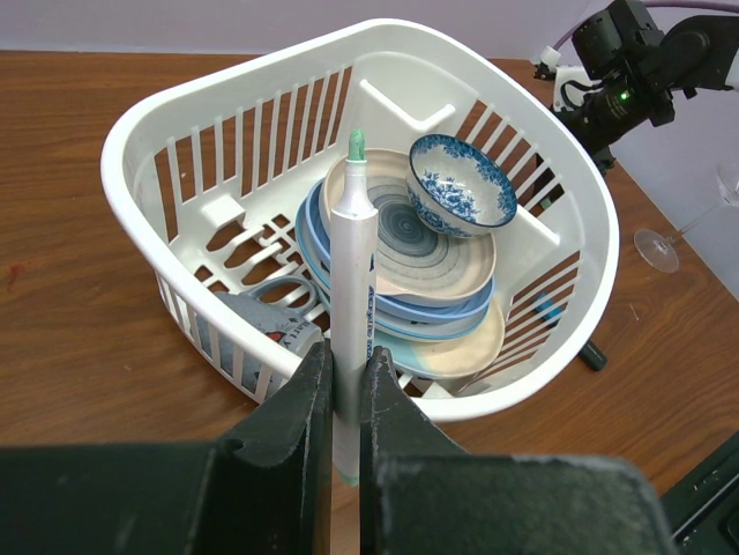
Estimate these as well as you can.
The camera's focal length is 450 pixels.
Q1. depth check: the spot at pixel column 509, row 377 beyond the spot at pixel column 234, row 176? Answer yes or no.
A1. no

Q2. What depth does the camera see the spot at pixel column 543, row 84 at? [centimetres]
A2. about 86.1 cm

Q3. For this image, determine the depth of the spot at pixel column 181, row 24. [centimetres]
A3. about 55.4 cm

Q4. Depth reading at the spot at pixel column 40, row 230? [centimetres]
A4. about 39.3 cm

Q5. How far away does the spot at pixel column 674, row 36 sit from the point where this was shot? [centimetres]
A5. about 41.9 cm

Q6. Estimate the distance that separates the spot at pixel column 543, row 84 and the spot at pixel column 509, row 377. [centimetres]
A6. about 74.2 cm

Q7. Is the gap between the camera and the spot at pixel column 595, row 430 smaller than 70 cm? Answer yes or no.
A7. yes

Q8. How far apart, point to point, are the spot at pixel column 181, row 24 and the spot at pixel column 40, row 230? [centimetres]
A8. about 32.2 cm

